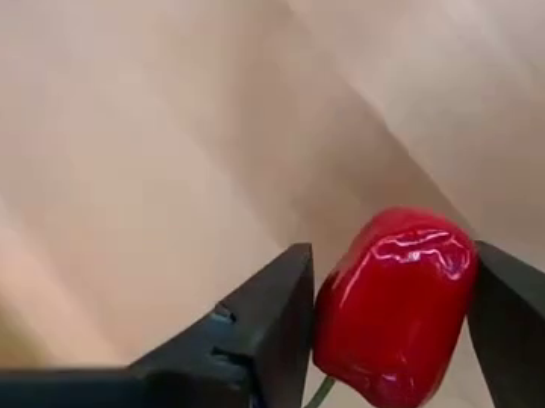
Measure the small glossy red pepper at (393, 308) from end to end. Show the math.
Physical size ~ 3.9 cm
Edges: (375, 407), (412, 207)
Size in the image = sqrt((412 - 375)**2 + (407 - 207)**2) = 203 px
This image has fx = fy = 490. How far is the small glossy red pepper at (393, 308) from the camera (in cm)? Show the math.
Distance = focal length * physical size / size in the image = 490 * 3.9 / 203 = 9.4 cm
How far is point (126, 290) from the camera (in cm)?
18.3
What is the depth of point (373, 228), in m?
0.101
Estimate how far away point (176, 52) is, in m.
0.151
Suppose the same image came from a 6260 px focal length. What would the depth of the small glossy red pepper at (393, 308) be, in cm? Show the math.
Distance = focal length * physical size / size in the image = 6260 * 3.9 / 203 = 120.3 cm
